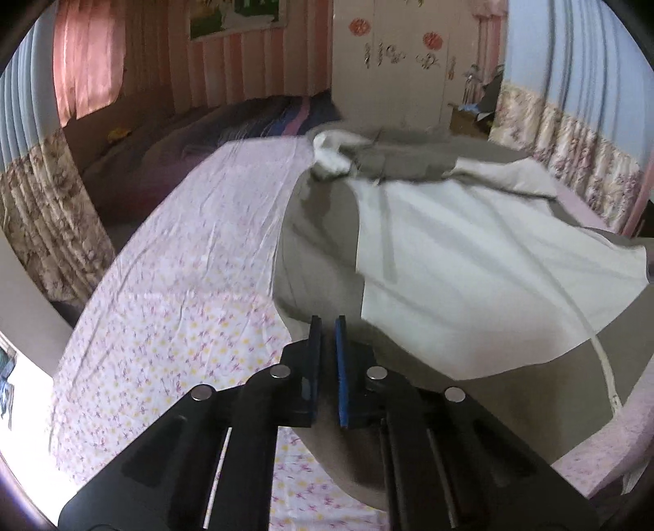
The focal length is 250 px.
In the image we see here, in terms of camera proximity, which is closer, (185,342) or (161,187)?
(185,342)

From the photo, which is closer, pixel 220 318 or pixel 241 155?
pixel 220 318

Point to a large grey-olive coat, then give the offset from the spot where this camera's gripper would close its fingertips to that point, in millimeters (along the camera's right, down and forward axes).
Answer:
(323, 246), offset (-3, -49, 94)

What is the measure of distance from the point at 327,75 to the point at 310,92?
1.026 feet

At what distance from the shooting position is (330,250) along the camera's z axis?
0.733ft

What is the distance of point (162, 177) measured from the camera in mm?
1308

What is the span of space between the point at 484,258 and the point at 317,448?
0.738 feet

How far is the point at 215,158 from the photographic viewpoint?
47.0cm

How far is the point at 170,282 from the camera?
0.707ft

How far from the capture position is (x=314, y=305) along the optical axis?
0.18 metres

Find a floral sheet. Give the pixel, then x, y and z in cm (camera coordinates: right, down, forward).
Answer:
[171, 294], at (-14.8, 3.1, 20.6)

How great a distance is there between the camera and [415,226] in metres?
0.27

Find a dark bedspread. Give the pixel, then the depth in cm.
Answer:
[244,123], 148.8 cm

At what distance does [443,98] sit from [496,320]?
2.88 meters

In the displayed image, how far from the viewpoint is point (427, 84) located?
79.90 inches

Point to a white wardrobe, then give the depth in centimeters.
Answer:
(409, 73), 196.5 centimeters

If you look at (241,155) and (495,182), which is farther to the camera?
(241,155)

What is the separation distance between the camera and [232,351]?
16.9 cm

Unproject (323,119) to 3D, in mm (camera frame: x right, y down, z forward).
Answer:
(-30, -972, 1535)

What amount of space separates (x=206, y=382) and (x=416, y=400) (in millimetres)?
147

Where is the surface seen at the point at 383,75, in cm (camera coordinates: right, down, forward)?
(56.2, -189.3, 201.2)
